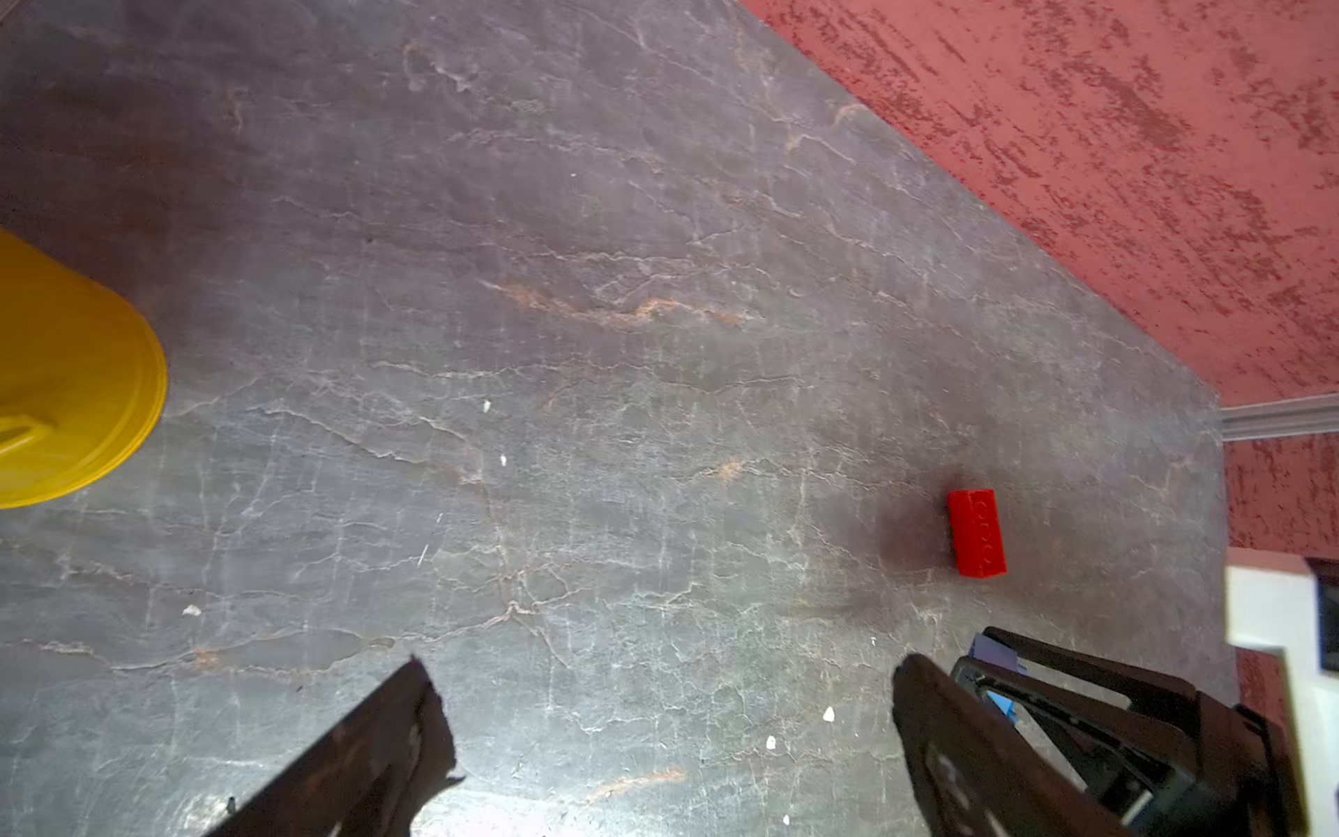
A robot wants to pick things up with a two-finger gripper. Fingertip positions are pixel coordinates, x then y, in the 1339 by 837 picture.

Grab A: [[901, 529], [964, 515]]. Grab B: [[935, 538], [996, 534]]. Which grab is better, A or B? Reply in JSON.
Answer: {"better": "B", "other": "finger_hits_object"}

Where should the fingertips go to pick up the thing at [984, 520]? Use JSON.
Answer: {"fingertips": [[958, 474], [973, 591]]}

